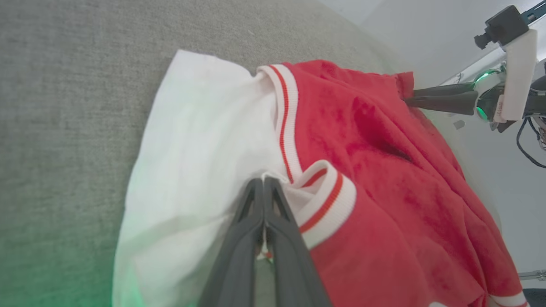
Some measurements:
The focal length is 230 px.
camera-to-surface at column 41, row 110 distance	0.08 metres.
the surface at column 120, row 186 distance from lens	0.09 metres.
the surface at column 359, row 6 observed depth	0.57 metres.
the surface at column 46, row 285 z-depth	0.07 metres.
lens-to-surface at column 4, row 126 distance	0.08 metres.
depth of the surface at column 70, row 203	0.08 metres.
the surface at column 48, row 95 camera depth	0.09 metres.
